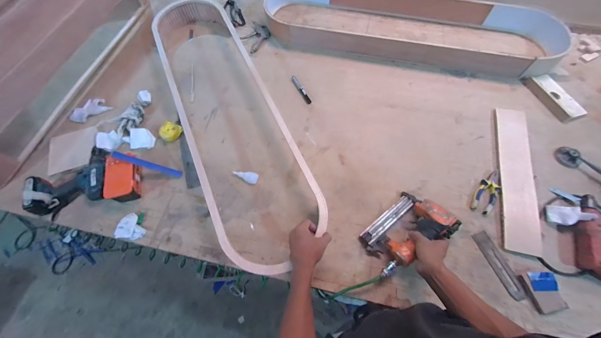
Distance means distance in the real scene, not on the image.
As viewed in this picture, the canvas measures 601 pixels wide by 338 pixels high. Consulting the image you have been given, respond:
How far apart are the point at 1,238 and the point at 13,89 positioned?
1.207 metres

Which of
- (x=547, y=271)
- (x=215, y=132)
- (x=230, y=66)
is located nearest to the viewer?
(x=547, y=271)

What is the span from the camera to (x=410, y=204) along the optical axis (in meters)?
0.761

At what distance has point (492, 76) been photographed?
3.276 feet

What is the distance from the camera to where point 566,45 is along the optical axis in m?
0.980

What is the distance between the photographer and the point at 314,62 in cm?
109.7

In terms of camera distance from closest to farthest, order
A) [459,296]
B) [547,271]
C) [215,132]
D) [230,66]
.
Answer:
[459,296] → [547,271] → [215,132] → [230,66]

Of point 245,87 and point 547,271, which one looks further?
point 245,87

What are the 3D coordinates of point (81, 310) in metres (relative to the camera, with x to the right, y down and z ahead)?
(-1.180, 0.762, 1.407)

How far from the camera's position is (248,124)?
0.941 meters

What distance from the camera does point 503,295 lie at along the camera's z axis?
2.170 feet

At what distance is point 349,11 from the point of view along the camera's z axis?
1.197m

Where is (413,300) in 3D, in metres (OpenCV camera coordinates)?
(0.290, 0.338, 0.671)

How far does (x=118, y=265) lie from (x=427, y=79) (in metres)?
1.820

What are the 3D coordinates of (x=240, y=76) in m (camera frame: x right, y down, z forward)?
(-0.238, -0.367, 1.036)

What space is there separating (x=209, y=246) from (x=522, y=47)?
1.425 metres

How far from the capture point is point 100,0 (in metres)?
1.018

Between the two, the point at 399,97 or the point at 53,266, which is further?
the point at 53,266

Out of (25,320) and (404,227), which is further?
(25,320)

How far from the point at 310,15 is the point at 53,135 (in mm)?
1104

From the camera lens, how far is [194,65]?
109.0 centimetres

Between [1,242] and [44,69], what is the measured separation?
124.3cm

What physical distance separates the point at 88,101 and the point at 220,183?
62.5cm
